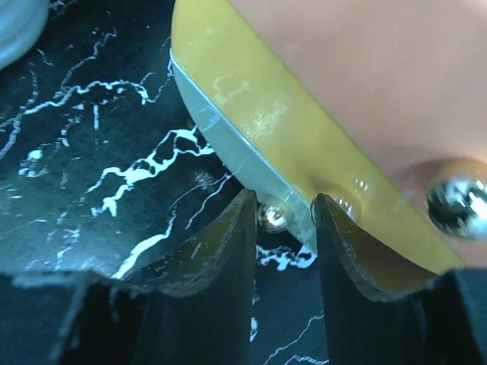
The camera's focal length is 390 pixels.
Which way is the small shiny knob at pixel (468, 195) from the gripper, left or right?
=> Right
